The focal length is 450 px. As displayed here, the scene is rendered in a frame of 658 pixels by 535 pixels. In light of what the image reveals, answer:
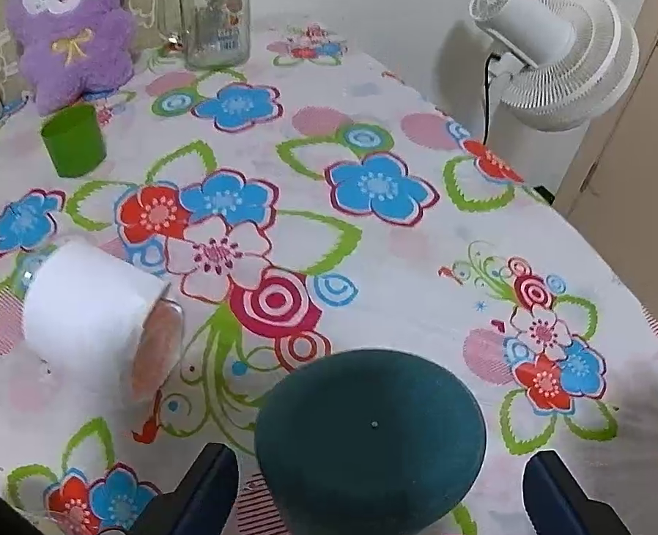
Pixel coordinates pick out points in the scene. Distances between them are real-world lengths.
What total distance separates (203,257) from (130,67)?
0.323 meters

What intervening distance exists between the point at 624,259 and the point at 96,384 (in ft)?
4.572

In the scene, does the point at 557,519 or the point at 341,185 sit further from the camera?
the point at 341,185

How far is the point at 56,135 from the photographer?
30.9 centimetres

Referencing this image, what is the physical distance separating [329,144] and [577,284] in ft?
0.735

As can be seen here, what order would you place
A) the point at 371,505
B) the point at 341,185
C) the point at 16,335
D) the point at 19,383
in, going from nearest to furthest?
the point at 371,505 → the point at 19,383 → the point at 16,335 → the point at 341,185

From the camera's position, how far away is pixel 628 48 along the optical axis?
53.0 centimetres

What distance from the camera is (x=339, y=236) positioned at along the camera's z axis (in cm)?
29.9

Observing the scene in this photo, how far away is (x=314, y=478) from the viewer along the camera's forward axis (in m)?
0.101

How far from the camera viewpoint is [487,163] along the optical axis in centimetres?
36.7

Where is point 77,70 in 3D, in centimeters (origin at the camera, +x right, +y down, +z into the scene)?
(-27.5, -22.1, 40.1)

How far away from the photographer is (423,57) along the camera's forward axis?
771mm

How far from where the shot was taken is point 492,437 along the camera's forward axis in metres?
0.212

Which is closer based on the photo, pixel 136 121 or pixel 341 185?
pixel 341 185

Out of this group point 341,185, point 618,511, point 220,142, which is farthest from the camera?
point 220,142

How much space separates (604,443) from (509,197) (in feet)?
0.668

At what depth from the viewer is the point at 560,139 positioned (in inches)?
45.88

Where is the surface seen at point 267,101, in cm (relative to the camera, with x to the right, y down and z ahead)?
(-6.2, -16.1, 41.4)

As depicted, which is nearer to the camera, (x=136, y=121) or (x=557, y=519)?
(x=557, y=519)

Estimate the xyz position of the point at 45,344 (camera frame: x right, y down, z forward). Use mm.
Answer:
(-141, 32, 188)

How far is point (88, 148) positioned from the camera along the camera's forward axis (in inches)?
13.15

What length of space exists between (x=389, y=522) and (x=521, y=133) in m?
1.203

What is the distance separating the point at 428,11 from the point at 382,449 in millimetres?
790
